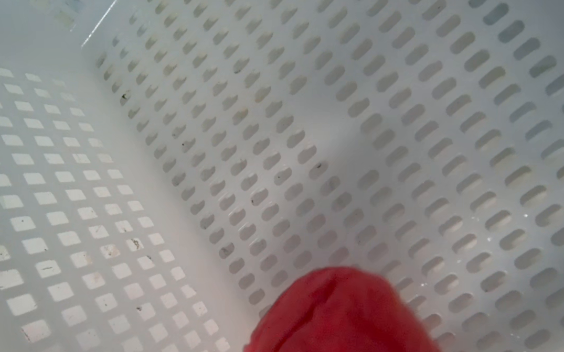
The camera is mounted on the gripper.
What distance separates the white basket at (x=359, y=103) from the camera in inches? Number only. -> 7.1
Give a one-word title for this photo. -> Basket
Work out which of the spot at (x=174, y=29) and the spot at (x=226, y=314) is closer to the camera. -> spot at (x=226, y=314)
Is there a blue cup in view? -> No, there isn't.
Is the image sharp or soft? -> Rather soft and hazy.
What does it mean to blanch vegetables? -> Boil briefly, then chill in ice water.
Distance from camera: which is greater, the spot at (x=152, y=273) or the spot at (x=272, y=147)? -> spot at (x=272, y=147)
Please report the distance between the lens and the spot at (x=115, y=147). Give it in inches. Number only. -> 7.7
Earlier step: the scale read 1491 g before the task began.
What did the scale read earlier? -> The scale read 1491 g.
